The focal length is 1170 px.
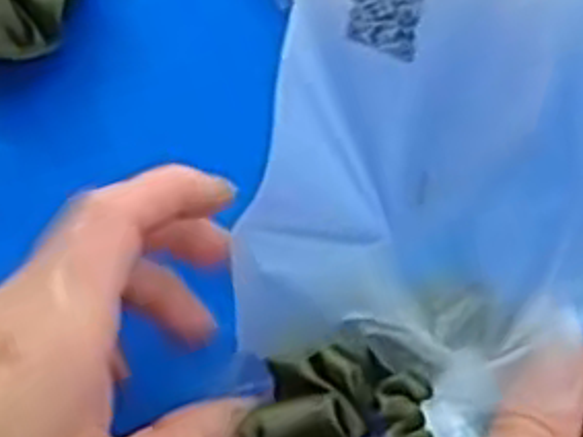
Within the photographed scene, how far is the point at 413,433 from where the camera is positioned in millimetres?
291

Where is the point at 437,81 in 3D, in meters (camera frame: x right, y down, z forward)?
(0.037, -0.035, 0.296)

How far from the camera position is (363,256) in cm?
31.4

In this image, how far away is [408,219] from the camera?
1.017 ft

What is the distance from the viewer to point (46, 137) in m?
0.395

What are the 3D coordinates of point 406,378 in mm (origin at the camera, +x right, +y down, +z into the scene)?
(29, 41, 294)

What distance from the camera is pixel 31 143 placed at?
15.54 inches

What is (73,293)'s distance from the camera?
0.299m

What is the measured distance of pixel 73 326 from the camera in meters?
0.296

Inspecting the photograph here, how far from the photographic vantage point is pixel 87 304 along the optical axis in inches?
11.77

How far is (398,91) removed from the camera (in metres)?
0.301

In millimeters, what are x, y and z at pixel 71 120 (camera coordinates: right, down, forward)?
(-73, -32, 398)

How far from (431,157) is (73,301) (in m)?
0.099
